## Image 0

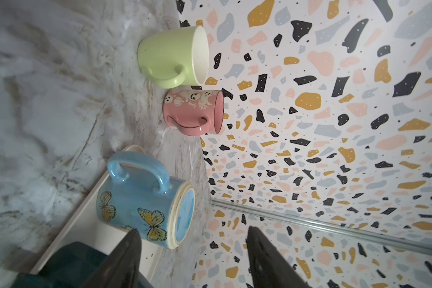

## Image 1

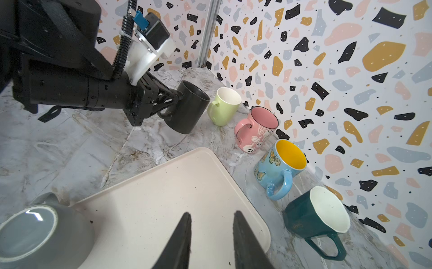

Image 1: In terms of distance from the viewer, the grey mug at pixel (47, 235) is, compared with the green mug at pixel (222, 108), closer.
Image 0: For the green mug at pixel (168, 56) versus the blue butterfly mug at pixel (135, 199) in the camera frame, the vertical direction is up.
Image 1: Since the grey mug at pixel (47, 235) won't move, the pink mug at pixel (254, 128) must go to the left in the image to meet it.
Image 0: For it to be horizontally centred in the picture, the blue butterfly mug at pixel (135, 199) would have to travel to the right.
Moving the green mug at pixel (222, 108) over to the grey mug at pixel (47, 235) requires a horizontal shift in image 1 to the left.
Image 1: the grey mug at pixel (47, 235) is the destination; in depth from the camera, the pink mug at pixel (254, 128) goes closer
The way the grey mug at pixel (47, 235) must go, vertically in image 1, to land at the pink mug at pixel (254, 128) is up.
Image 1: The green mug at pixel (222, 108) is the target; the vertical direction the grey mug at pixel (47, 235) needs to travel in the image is up.
